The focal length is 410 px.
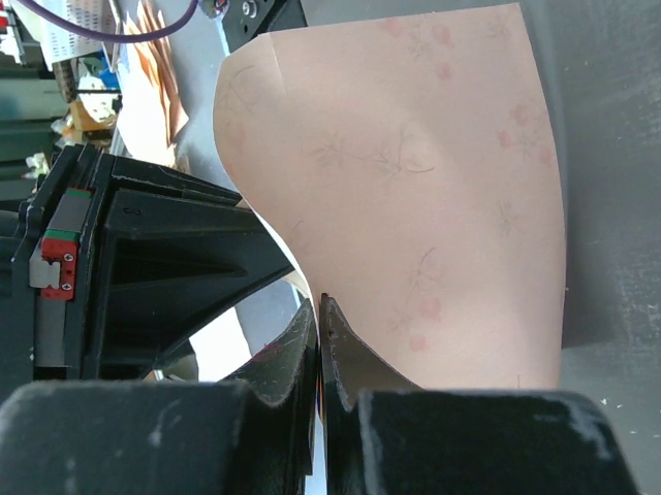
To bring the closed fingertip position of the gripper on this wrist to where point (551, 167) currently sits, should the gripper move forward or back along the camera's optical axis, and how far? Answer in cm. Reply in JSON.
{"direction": "forward", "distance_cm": 2.4}

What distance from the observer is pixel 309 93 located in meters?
0.140

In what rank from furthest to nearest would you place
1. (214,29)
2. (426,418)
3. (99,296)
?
1. (214,29)
2. (99,296)
3. (426,418)

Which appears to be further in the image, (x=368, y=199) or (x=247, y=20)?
(x=247, y=20)

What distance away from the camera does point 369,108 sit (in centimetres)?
14.5

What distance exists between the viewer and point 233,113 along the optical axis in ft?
0.456

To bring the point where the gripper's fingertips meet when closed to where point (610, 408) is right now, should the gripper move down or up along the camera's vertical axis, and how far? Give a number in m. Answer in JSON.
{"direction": "down", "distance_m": 0.053}

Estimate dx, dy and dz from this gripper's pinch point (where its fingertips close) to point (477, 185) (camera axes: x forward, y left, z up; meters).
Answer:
(0.010, -0.062, 0.046)

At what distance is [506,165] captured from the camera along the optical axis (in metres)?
0.163

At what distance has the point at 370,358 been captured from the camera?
0.314ft

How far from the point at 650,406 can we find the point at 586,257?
0.224 feet

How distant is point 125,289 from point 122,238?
18mm

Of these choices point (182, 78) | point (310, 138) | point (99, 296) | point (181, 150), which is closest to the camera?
point (99, 296)

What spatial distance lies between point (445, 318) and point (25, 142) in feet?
17.637

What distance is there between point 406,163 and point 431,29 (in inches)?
2.13

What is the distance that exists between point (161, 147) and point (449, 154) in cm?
53.0

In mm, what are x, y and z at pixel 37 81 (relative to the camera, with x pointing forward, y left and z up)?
(4129, 3021, 1748)

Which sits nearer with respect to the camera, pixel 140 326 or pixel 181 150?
pixel 140 326

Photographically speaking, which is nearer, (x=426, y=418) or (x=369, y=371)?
(x=426, y=418)

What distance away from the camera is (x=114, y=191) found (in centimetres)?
13.4

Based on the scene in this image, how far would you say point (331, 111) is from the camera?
142 millimetres

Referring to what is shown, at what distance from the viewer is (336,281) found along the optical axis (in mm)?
141

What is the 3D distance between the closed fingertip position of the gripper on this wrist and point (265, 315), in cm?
32.6

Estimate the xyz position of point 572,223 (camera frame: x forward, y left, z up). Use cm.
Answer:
(17.9, -10.8, 1.2)

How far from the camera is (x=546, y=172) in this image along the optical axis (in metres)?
0.172

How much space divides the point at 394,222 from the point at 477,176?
40 millimetres

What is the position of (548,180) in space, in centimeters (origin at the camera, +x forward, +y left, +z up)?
(17.2, -9.4, 3.0)
